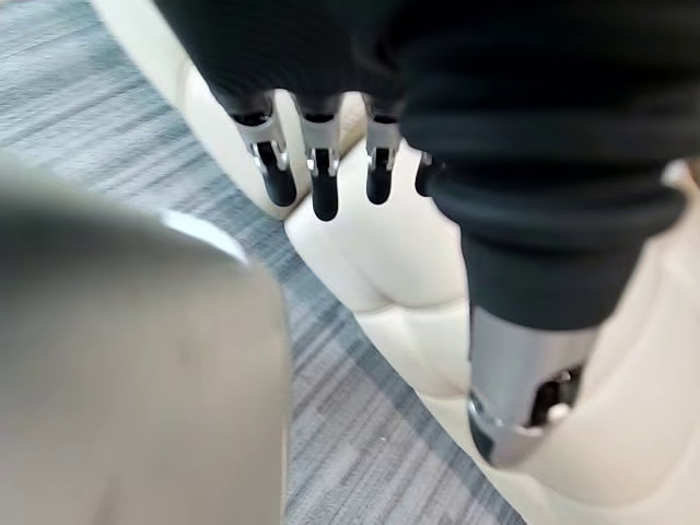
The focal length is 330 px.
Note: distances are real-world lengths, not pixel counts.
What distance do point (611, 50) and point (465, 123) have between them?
1.9cm

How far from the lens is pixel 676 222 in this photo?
5.4 centimetres

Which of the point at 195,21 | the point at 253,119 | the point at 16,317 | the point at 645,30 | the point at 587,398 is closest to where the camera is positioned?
the point at 645,30

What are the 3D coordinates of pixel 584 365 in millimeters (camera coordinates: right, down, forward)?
(48, 20, 72)

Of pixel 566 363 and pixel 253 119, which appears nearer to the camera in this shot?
pixel 566 363

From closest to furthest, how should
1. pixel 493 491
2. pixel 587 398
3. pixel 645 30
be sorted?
pixel 645 30, pixel 587 398, pixel 493 491

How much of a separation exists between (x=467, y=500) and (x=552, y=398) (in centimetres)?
85.5

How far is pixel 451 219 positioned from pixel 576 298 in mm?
27

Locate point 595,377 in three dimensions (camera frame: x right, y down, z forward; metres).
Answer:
(0.284, 0.127, 0.405)

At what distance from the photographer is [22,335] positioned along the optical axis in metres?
0.19

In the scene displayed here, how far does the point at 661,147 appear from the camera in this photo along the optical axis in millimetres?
48

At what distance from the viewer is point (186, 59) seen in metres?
0.46

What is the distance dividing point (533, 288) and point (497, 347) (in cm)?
1.9

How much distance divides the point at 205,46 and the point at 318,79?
0.074 ft

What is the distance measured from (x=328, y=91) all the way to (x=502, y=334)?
0.06 metres

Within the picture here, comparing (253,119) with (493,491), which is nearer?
(253,119)

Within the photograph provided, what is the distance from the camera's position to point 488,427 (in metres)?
0.09

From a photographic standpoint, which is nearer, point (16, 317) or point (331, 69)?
point (331, 69)

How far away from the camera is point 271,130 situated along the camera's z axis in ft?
0.43

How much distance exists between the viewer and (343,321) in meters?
0.72

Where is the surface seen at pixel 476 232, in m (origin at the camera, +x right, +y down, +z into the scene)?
(0.022, -0.008, 0.064)

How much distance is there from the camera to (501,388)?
0.08 metres

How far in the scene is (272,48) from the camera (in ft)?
0.21
